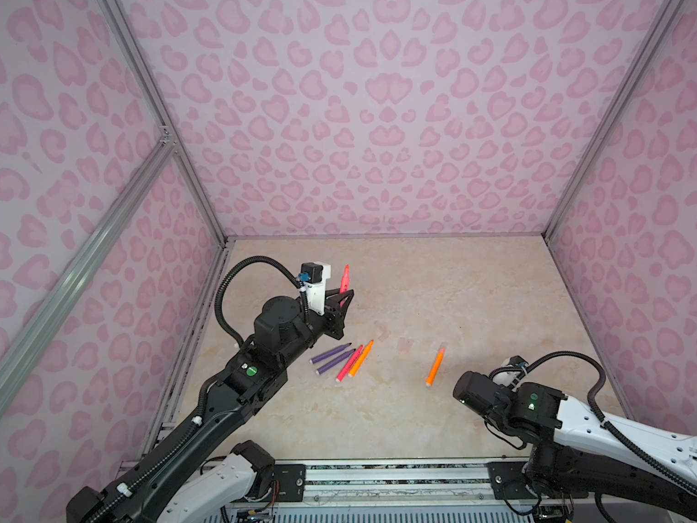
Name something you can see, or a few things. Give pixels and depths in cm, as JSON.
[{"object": "aluminium base rail", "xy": [456, 474], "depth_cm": 75.9}]
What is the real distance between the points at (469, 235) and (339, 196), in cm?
49.8
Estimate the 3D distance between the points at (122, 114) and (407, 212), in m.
0.823
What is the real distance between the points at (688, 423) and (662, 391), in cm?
7.9
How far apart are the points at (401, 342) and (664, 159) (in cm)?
77.0
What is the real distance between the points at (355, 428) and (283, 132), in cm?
81.0
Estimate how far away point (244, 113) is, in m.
0.927
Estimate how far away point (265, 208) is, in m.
1.173
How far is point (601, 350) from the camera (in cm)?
100.1
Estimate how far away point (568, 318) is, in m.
1.024
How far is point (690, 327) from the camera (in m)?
0.741
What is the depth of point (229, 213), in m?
1.190
